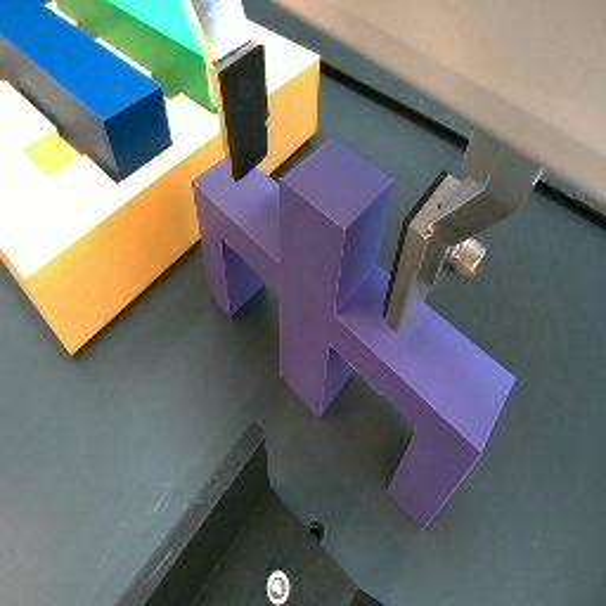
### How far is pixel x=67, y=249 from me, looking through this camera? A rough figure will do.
Pixel x=67, y=249 sits about 18 cm away.

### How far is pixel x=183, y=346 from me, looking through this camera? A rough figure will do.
Pixel x=183, y=346 sits about 22 cm away.

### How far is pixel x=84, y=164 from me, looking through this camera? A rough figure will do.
Pixel x=84, y=164 sits about 21 cm away.

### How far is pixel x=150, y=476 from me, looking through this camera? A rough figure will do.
Pixel x=150, y=476 sits about 18 cm away.

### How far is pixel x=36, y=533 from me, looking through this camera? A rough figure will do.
Pixel x=36, y=533 sits about 17 cm away.

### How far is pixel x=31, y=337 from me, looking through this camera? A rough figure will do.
Pixel x=31, y=337 sits about 22 cm away.

